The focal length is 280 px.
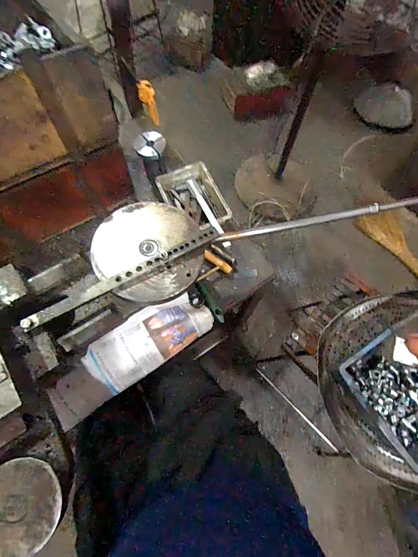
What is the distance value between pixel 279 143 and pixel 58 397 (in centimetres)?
160.8

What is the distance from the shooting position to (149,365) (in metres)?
0.556

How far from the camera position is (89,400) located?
0.546 metres

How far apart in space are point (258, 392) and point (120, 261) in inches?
15.06

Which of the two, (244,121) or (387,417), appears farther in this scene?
(244,121)

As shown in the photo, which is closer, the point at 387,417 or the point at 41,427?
the point at 41,427

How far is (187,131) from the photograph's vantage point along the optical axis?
1.786 meters

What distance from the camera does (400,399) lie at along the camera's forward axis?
542mm

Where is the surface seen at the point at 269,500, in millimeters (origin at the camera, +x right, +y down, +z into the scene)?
(98, 358, 460)

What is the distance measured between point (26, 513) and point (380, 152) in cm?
189.0

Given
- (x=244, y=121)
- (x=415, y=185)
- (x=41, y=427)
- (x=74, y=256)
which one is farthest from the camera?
(x=244, y=121)

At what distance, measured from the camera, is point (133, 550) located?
0.407 metres

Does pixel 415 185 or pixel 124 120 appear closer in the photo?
pixel 124 120

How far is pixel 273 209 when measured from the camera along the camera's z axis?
4.868 ft

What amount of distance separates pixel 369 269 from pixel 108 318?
1537 millimetres

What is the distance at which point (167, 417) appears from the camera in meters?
0.544

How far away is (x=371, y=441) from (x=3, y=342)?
687 mm

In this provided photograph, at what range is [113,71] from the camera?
69.8cm

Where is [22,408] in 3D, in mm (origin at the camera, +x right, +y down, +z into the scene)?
(-251, 175, 384)

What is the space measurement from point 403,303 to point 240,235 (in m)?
0.444

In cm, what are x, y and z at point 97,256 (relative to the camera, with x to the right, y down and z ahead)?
(-18.8, -3.8, 47.8)

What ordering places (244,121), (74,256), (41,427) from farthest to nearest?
1. (244,121)
2. (74,256)
3. (41,427)

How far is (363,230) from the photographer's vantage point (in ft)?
5.117
